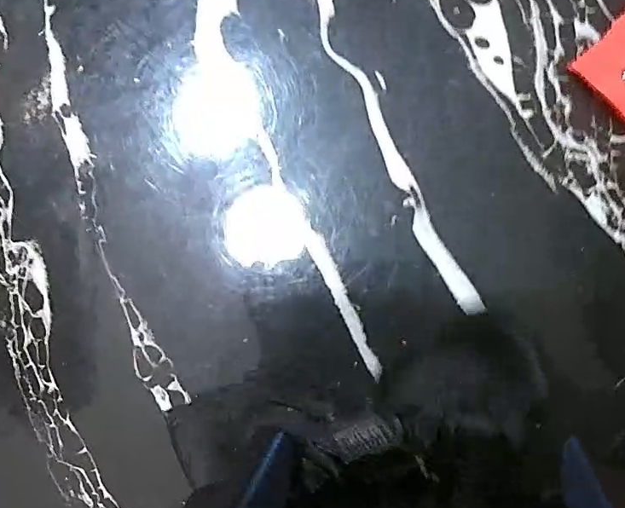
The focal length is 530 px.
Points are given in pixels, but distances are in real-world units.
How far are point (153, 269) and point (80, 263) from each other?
0.078 feet

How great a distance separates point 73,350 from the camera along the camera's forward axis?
0.136 m

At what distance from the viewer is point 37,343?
0.138 metres

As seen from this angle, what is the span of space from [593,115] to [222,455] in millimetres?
133

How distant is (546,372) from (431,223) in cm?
4.8

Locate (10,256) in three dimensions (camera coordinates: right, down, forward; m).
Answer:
(-0.093, -0.001, 0.142)

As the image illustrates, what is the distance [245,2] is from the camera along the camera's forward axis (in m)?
0.139

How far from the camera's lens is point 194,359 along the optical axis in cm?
13.1

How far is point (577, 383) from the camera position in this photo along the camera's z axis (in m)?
0.119

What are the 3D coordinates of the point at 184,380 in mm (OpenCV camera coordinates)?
(-34, 32, 131)

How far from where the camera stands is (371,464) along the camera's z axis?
12.4 cm

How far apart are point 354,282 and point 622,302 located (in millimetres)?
70

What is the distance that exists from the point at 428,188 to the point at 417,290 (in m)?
0.025

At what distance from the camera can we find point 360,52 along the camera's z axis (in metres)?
0.133

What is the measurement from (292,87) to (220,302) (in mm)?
58

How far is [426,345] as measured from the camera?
12.4cm

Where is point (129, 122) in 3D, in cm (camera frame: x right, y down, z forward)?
(-5.3, -3.7, 14.0)

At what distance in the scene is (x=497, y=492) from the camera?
11.9 centimetres
